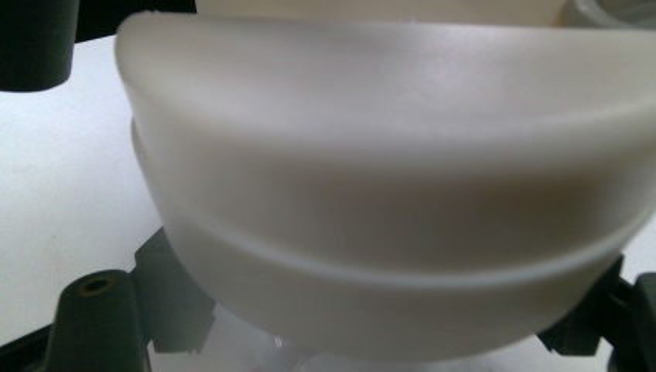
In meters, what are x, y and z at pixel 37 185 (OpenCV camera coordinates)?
(-0.162, -0.001, 0.187)

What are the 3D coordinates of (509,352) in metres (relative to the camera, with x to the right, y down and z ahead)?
(0.060, 0.054, 0.109)

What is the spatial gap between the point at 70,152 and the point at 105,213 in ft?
0.229

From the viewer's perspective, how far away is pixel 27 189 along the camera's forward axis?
18.4cm

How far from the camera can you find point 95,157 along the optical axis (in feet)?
0.675

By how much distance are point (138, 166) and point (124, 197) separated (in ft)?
0.087

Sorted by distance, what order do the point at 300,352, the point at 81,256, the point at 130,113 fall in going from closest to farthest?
the point at 300,352 < the point at 81,256 < the point at 130,113

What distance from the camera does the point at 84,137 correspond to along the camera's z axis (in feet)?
0.727

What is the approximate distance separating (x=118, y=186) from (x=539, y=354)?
0.684 ft

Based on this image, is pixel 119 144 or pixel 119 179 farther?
pixel 119 144

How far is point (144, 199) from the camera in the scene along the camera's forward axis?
0.589ft

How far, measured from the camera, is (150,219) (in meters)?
0.169

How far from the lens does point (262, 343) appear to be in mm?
124

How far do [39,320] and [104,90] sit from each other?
0.204 m

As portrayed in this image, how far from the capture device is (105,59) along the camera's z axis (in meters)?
0.316

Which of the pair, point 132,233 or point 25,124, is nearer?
point 132,233

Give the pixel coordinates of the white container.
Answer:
(372, 192)

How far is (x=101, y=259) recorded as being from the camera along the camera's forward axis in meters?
0.150
